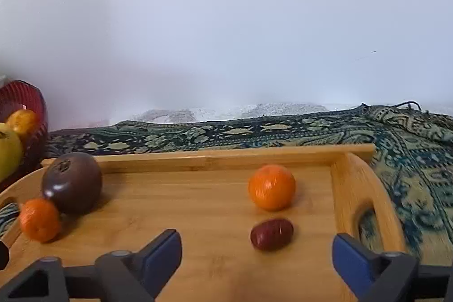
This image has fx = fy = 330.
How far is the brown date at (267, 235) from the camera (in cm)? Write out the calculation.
True size ≈ 3.0 cm
Opposite edges: (250, 239), (293, 230)
Apparent size = √((293 - 250)² + (239 - 230)²) = 44 px
Distance from the camera = focal length × true size / apparent size = 330 × 3.0 / 44 = 22.5 cm
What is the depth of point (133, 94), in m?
0.539
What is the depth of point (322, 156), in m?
0.301
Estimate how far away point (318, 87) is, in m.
0.492
